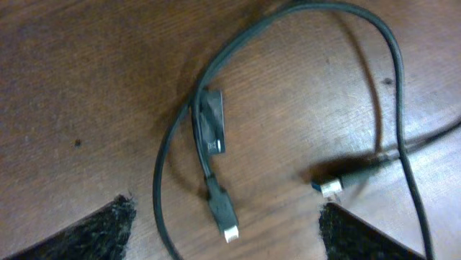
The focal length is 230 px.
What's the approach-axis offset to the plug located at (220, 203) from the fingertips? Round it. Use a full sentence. The forward offset of the plug located at (220, 203) from the gripper's fingertips along the approach axis is 0.03 m.
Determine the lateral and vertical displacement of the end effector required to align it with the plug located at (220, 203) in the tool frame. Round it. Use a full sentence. The in-plane displacement from the gripper axis to the plug located at (220, 203) amounts to 0.01 m left and 0.02 m down.
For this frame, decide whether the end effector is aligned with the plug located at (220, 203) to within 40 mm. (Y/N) Y
